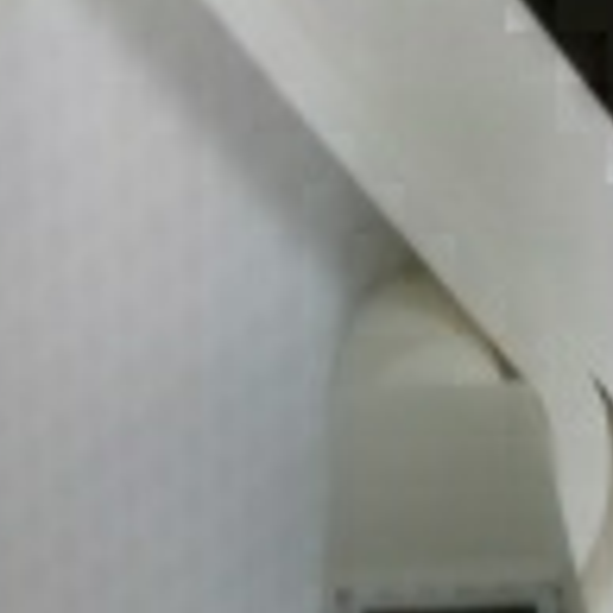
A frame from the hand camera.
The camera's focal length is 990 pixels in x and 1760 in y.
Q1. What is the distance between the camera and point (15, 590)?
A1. 20.2 centimetres

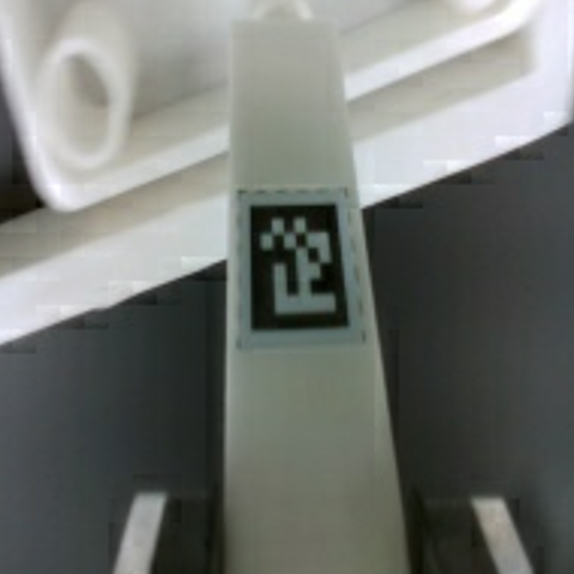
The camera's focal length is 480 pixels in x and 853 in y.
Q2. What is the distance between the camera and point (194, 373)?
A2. 29.1 centimetres

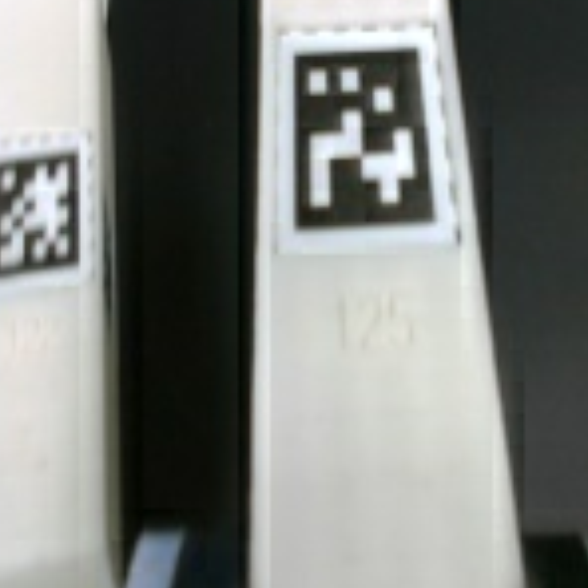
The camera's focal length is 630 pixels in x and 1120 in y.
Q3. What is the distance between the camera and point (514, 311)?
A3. 19.6 centimetres

